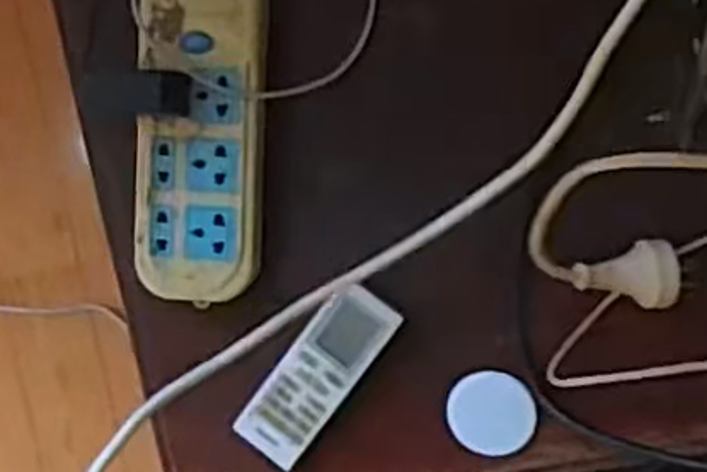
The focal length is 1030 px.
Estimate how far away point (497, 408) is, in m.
0.625
